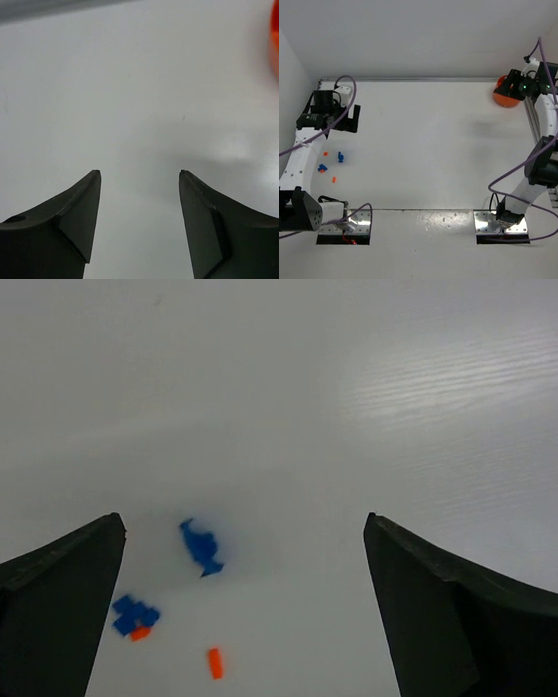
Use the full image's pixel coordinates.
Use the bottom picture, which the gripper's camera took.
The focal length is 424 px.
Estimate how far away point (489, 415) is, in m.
0.33
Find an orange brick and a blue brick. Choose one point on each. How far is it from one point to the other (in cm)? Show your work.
Orange brick: at (215, 662), depth: about 36.9 cm
Blue brick: at (201, 544), depth: about 34.5 cm
Gap in the image plane: about 10.8 cm
Depth gap = 36.9 - 34.5 = 2.4 cm
Straight-line distance = sqrt(gap in the image plane^2 + depth gap^2) = sqrt(10.8^2 + 2.4^2) = 11.1 cm
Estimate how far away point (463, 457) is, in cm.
33.0
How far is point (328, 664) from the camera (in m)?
0.36
